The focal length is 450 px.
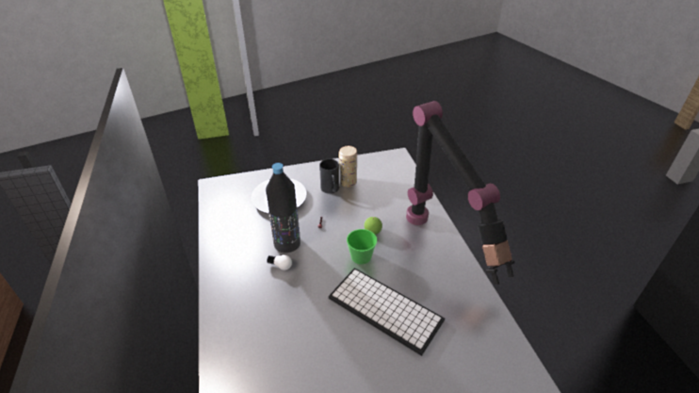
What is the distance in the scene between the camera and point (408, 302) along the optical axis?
1266mm

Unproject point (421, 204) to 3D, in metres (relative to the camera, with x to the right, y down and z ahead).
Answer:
(0.236, 0.028, 1.476)

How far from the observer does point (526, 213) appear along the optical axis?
2774mm

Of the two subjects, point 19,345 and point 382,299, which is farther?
point 19,345

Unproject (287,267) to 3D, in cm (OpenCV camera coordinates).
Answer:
(-18.5, 21.2, 135.1)

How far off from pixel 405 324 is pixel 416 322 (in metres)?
0.031

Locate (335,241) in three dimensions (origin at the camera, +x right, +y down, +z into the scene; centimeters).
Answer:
(-4.4, 14.7, 146.1)

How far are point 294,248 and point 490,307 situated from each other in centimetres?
60.6

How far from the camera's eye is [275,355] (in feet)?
3.804

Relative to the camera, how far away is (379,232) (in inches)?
57.67

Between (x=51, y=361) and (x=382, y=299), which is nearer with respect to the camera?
(x=51, y=361)

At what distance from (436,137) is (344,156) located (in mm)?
413

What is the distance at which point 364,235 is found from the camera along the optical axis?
140.6 cm

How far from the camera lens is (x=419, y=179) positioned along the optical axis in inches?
55.58

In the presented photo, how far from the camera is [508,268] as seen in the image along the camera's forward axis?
1.245 meters

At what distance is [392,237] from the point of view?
4.838 ft

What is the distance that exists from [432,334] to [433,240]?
0.352m

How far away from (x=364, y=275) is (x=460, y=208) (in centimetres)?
161.3

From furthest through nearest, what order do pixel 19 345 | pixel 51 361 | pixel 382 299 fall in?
pixel 19 345, pixel 382 299, pixel 51 361

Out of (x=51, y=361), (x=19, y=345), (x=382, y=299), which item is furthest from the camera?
(x=19, y=345)

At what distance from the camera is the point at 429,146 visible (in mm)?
1336

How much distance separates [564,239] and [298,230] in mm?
1849
